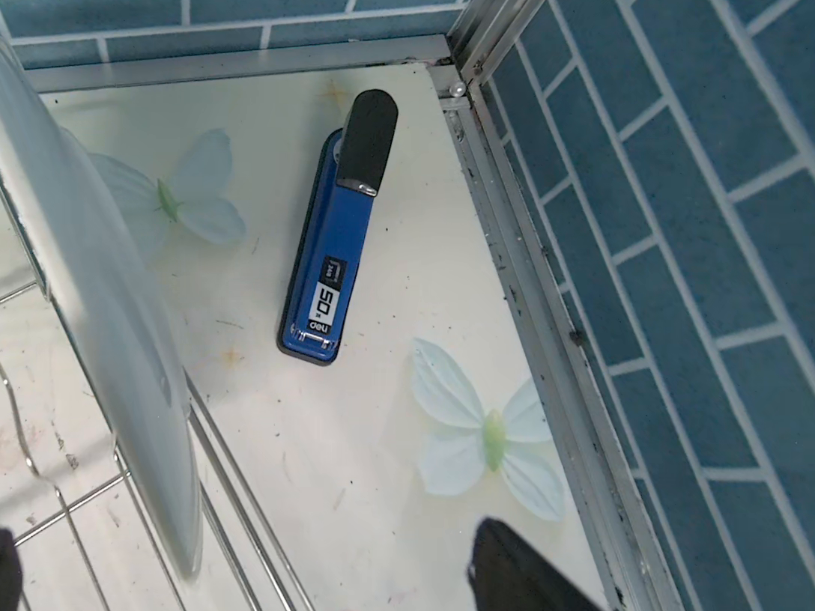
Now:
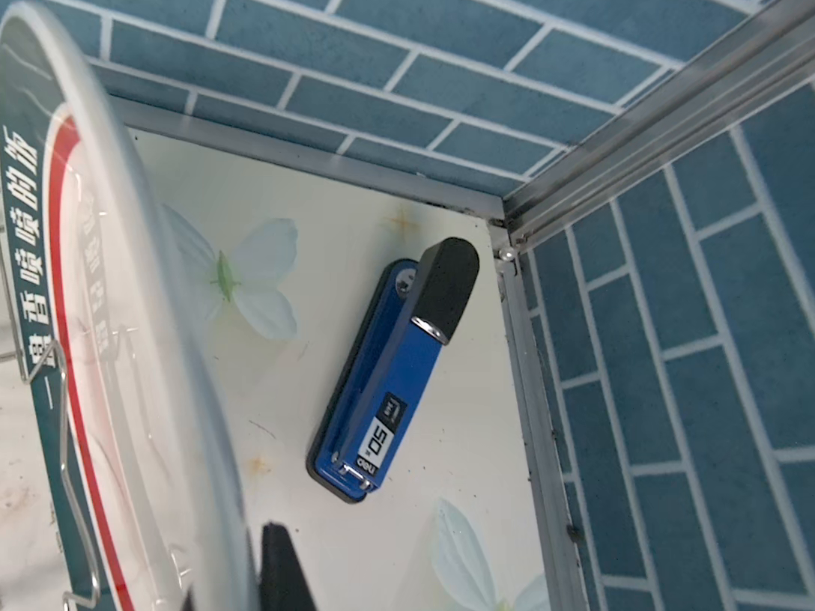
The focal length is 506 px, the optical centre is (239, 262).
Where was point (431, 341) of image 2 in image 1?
[360, 197]
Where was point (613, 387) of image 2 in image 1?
[584, 186]
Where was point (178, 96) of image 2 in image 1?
[89, 47]
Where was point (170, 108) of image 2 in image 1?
[87, 62]
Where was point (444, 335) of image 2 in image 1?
[372, 187]
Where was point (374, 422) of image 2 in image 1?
[319, 286]
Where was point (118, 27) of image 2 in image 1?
[3, 2]
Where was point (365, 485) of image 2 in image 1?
[327, 344]
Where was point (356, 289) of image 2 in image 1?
[298, 172]
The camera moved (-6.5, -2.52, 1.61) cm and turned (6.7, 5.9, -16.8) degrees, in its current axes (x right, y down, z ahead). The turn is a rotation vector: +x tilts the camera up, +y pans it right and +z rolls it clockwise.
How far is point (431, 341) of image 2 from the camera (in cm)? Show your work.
Match in image 1: (360, 197)
Lens distortion: small
Corrected for the turn = (360, 197) rotated by (-6.7, -5.9, 16.8) degrees = (311, 286)
Parallax in x = 311 - 431 = -120 px
Pixels from centre = 311 - 239 = 72 px
Depth = (focal length × move right - pixels from centre × move ahead) / parallax = (506 × (-6.5) - 72 × 1.61) / (-120) = (-3289 - 115.92) / (-120) = -3404.92 / (-120) = 28.4 cm
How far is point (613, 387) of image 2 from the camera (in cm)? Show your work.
Match in image 1: (584, 186)
Lens distortion: small, but non-square pixels can throw off triangulation
Depth ≈ 36.3 cm
